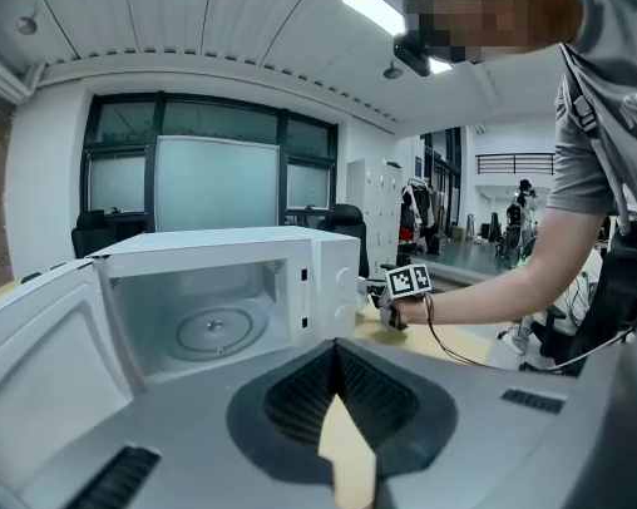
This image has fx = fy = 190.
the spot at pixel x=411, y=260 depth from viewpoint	3.35 metres.
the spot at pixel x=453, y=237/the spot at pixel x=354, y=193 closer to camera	The spot at pixel x=354, y=193.
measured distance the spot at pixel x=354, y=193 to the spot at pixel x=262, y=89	1.94 metres.
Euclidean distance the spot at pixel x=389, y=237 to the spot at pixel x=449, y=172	4.41 metres.
